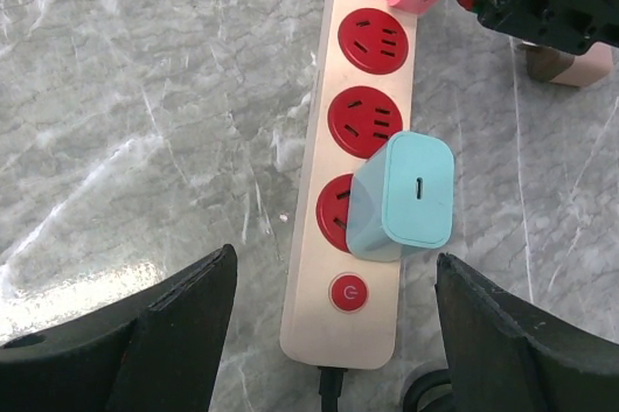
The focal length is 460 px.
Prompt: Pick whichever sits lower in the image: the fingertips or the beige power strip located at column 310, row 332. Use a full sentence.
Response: In the image, the beige power strip located at column 310, row 332 appears lower than the fingertips.

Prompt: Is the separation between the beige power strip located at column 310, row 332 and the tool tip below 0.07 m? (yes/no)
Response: yes

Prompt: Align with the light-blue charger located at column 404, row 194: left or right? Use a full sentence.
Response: The side of the gripper that the light-blue charger located at column 404, row 194 is on is the right.

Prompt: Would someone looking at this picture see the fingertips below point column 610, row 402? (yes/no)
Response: No.

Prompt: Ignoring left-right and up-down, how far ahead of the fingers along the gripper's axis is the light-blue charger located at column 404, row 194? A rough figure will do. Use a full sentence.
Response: The along-axis distance from the fingertips to the light-blue charger located at column 404, row 194 works out to 0.03 m.

